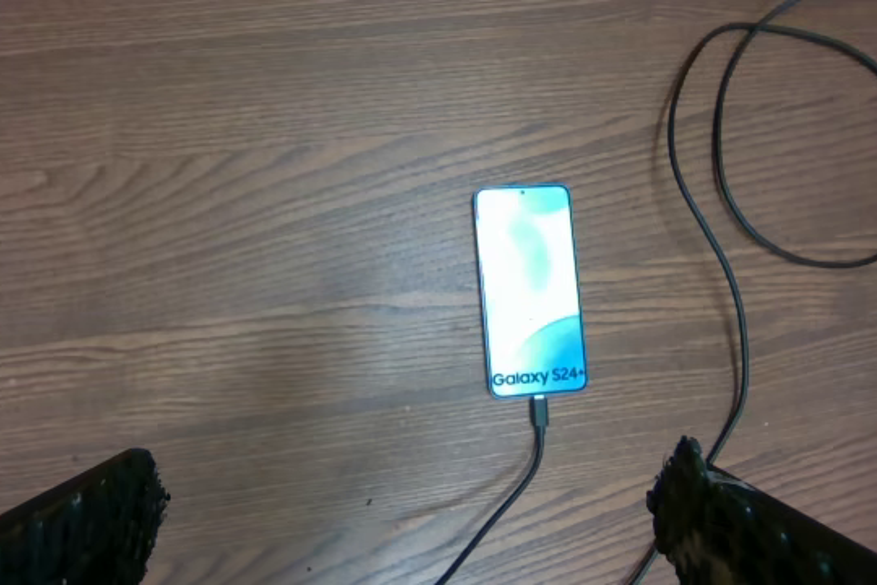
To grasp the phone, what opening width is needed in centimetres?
7.4 centimeters
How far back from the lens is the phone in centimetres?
40.1 centimeters
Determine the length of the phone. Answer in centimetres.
15.5 centimeters
